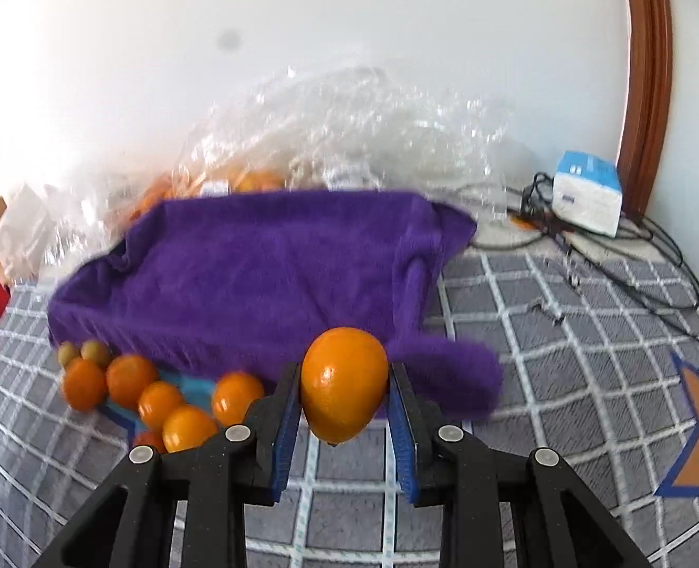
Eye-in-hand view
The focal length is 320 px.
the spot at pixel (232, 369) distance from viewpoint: 186 millimetres
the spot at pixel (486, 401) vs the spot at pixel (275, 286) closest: the spot at pixel (486, 401)
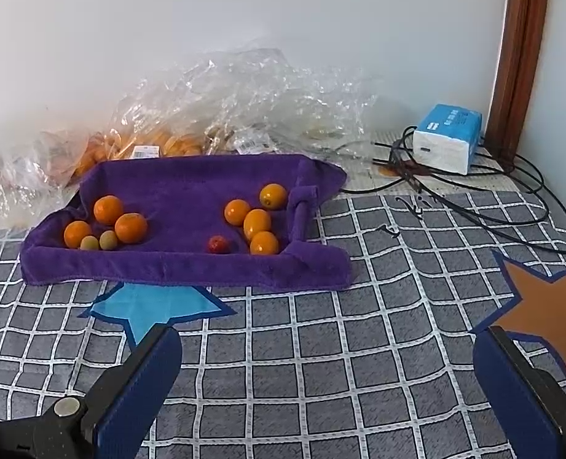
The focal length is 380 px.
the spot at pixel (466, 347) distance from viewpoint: 300 millimetres
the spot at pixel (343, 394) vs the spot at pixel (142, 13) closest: the spot at pixel (343, 394)
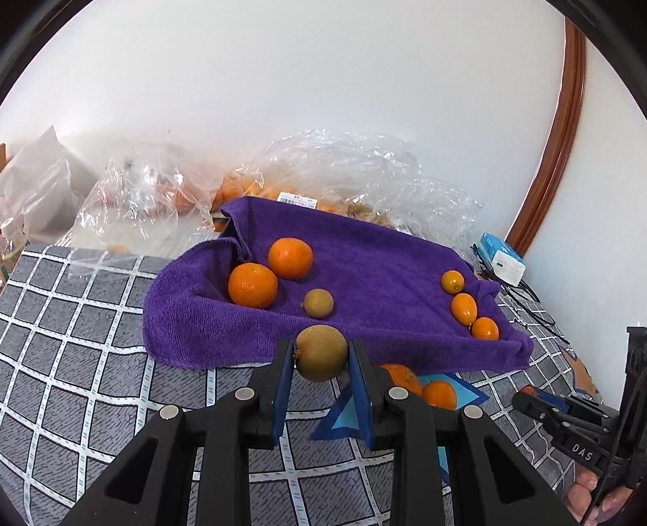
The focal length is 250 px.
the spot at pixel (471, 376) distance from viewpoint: 199 millimetres
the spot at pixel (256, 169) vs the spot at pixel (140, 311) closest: the spot at pixel (140, 311)
